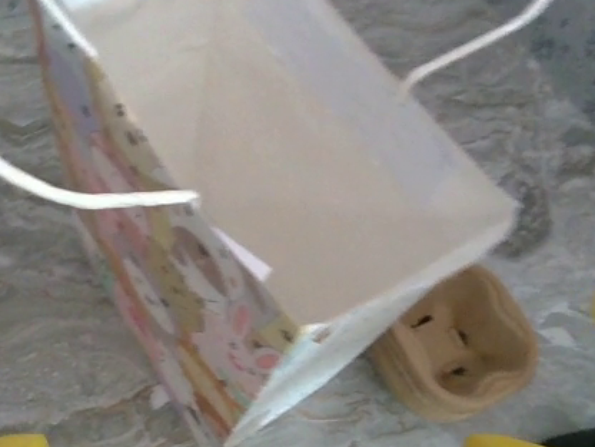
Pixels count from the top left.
What's the depth of the spot at pixel <455, 373> in this frame?
around 0.437 metres

Quick check: how far is the spot at pixel <308, 131> from the spot at pixel <498, 360>?
around 0.241 metres

Distance from the spot at pixel <52, 399> to the spot at pixel <93, 314>?
around 0.072 metres

In this image, is the spot at pixel <302, 33> over 0.2 metres away from the camera? (yes/no)
yes

How far is the spot at pixel <93, 314> from me, looking through this camera?
around 0.433 metres

The spot at pixel <592, 46> and the spot at pixel <302, 33>: distance?
around 0.614 metres

